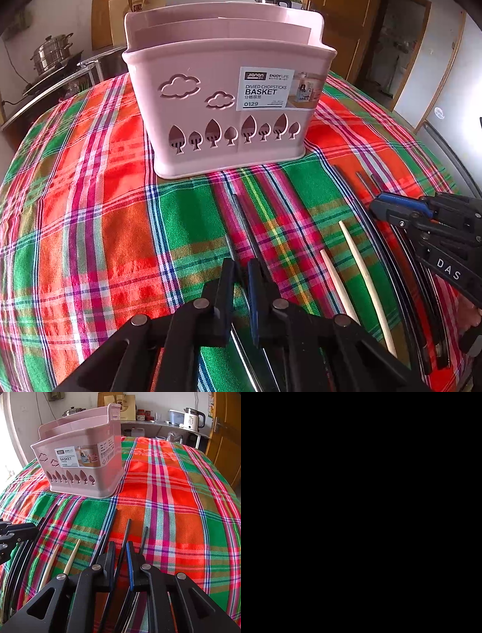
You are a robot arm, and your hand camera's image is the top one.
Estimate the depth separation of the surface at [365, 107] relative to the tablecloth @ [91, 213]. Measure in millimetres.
160
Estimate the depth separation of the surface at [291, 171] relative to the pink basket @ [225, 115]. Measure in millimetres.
39
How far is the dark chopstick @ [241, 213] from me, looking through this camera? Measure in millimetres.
148
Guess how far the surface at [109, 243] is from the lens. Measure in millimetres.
124
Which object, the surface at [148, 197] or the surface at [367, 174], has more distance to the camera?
surface at [367, 174]
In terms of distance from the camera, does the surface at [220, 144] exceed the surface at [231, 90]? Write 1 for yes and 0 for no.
1
